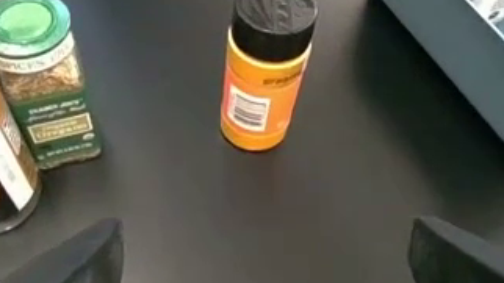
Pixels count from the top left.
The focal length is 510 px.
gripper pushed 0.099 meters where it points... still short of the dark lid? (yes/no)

Yes.

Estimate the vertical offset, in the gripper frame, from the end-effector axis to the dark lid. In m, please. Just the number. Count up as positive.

0.031

